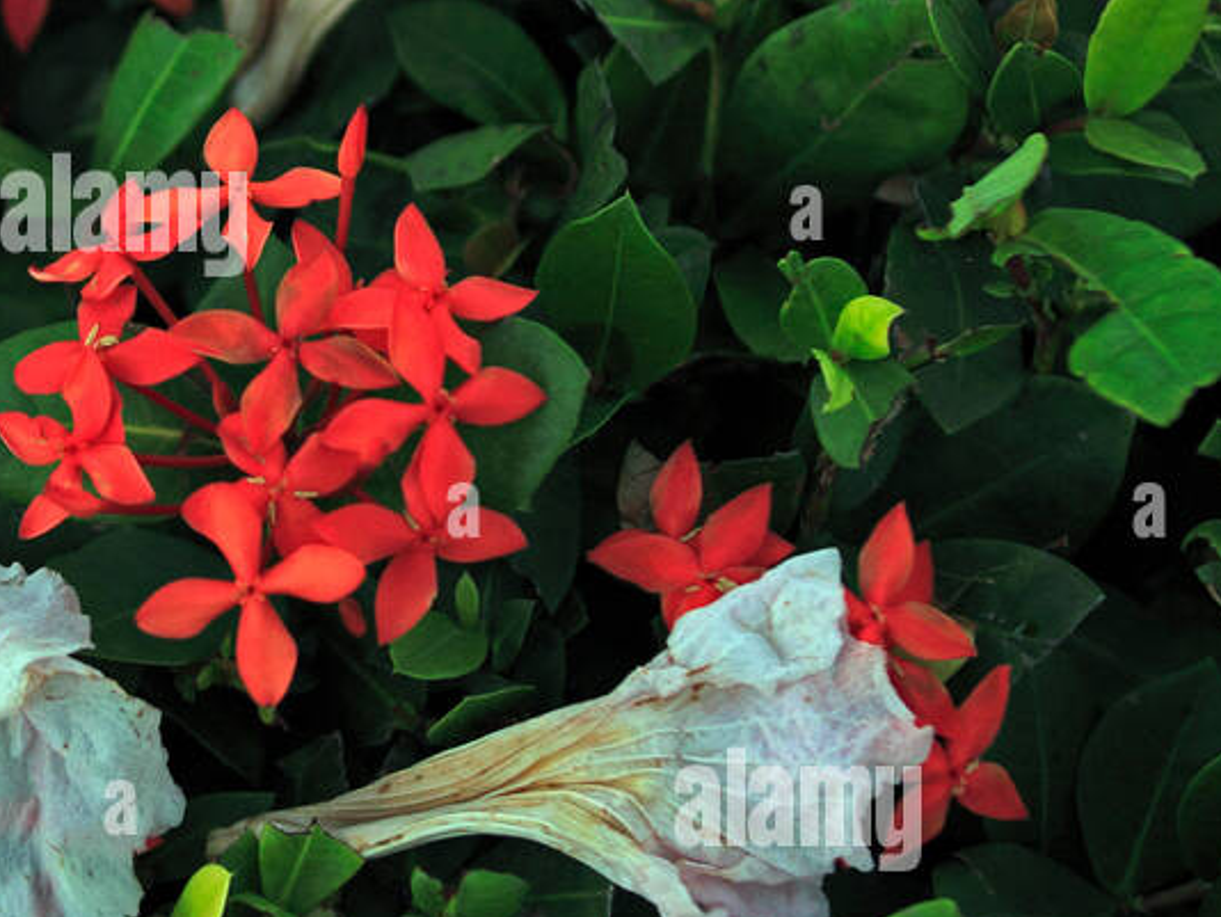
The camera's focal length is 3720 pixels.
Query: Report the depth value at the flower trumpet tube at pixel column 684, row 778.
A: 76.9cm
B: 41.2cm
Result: B
